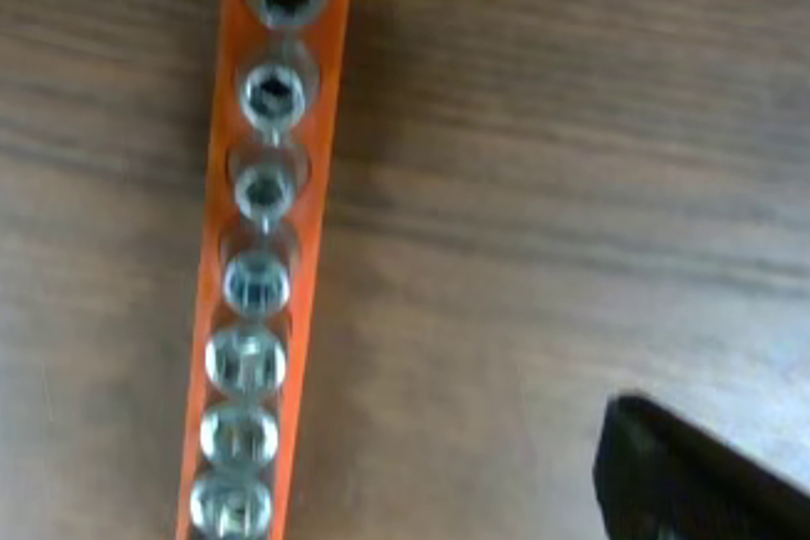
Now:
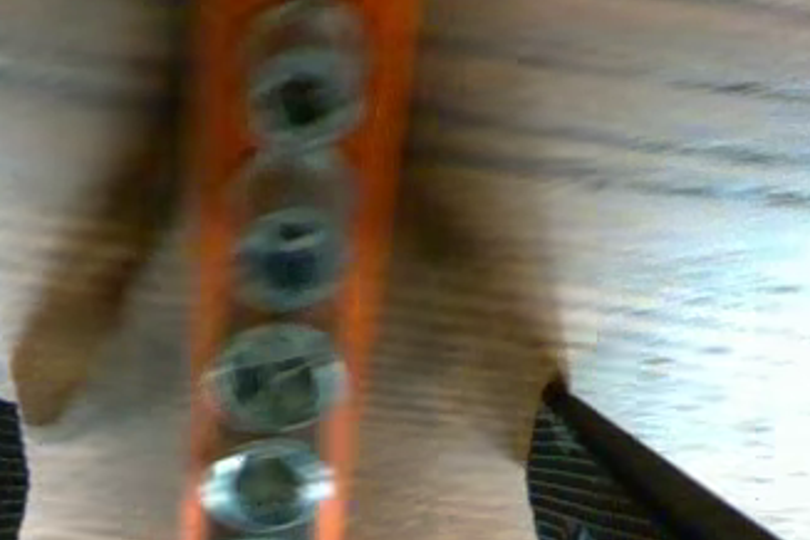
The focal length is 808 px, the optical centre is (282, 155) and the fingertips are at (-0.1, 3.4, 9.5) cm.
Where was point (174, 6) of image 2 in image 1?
[190, 128]
